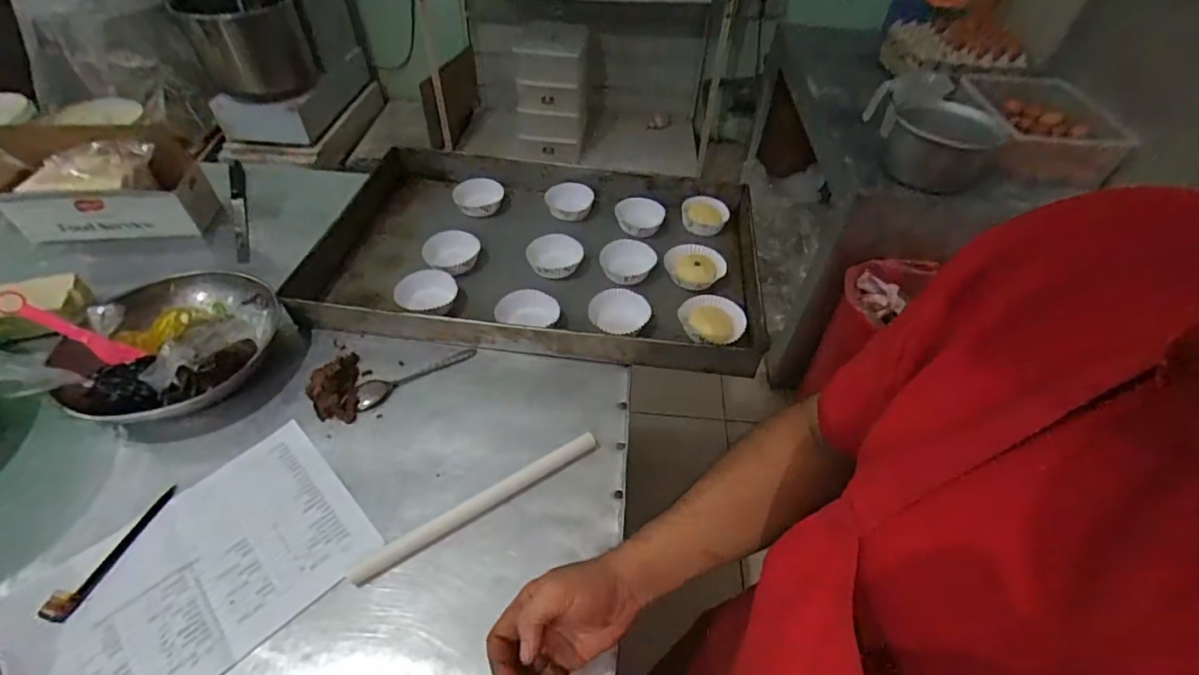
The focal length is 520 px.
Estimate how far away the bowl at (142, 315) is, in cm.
67.0
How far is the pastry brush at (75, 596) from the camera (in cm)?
52.8
